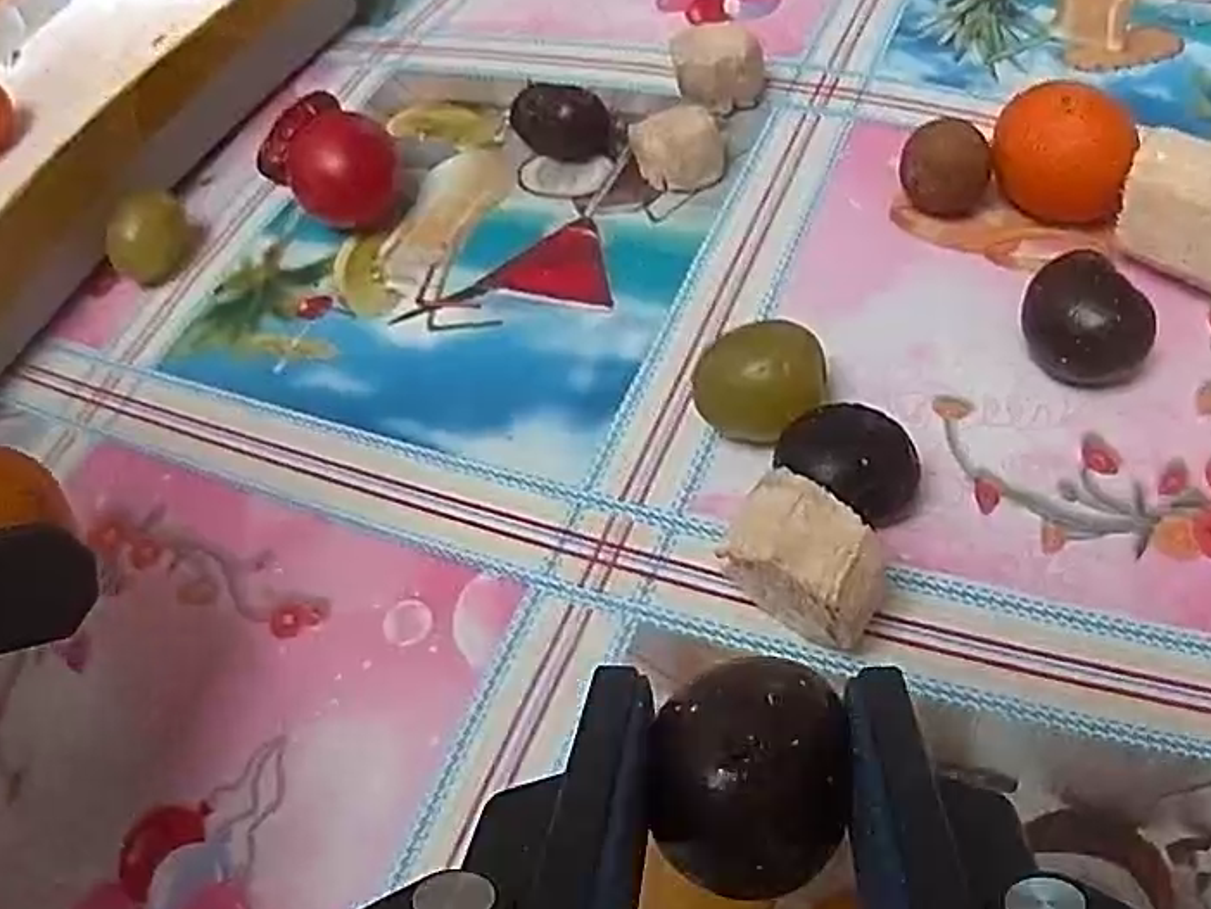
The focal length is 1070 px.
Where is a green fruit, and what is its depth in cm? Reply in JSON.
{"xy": [766, 372], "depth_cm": 19.8}
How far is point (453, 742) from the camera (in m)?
0.175
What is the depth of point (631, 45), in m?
0.303
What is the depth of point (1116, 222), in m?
0.242
